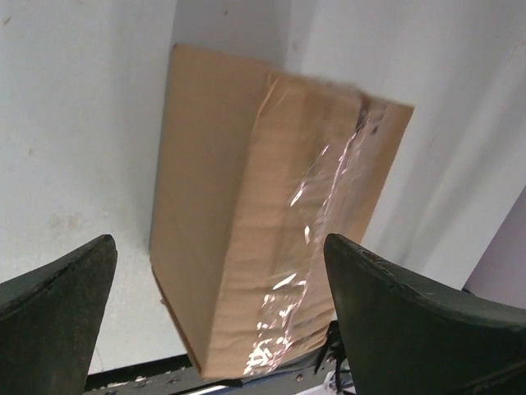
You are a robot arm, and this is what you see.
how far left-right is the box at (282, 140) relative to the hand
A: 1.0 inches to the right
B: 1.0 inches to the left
A: 1.0 inches to the right
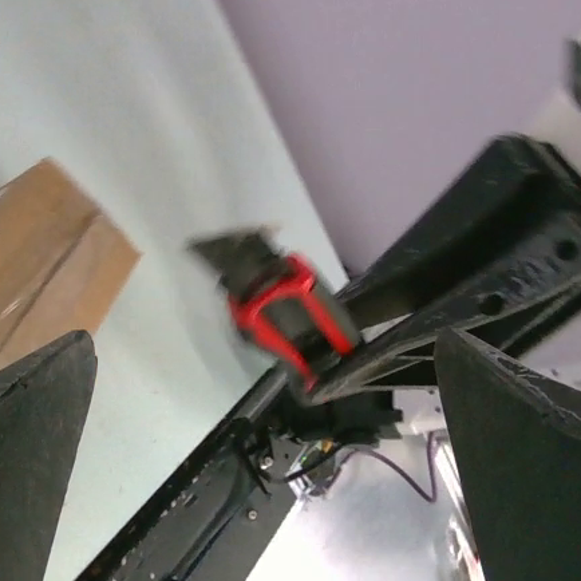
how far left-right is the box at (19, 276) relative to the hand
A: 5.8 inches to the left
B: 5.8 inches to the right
A: 5.8 inches to the left
